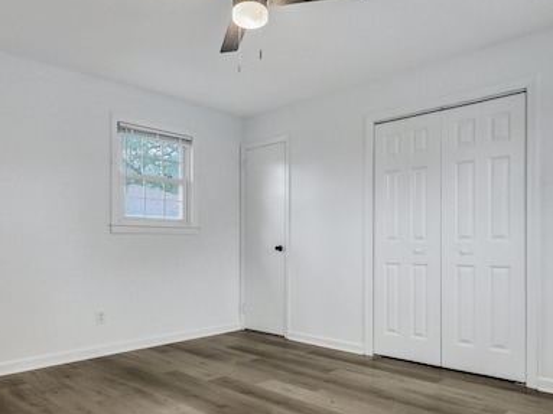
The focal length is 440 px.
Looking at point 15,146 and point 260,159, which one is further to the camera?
point 260,159

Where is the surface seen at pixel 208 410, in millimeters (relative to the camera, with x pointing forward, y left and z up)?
(2623, 424, -1271)

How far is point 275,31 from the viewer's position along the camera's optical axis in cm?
318

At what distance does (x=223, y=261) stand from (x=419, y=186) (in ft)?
7.81

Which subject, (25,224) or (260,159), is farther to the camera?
(260,159)

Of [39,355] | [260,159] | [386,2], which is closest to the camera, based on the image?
[386,2]

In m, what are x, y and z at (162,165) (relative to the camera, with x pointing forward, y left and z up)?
(4.59, 1.19, 0.43)

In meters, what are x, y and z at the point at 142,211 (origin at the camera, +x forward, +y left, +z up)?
(4.38, 1.35, -0.05)

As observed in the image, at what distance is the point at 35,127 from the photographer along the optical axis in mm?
3671

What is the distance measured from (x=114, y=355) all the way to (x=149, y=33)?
2760 mm

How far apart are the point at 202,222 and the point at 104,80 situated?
67.1 inches

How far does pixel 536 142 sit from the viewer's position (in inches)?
122

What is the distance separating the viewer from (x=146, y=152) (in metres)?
4.48

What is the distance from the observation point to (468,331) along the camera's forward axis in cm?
336

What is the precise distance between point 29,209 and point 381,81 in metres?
3.23

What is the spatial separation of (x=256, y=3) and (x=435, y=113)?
6.65 ft

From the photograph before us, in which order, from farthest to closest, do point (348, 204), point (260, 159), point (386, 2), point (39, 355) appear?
point (260, 159), point (348, 204), point (39, 355), point (386, 2)

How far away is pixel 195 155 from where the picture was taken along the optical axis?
4.82 meters

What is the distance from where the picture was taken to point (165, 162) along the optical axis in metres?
4.62

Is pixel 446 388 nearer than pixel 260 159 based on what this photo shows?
Yes

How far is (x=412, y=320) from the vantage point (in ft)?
12.2

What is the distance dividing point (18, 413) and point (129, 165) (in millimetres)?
2419

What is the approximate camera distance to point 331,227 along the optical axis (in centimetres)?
436
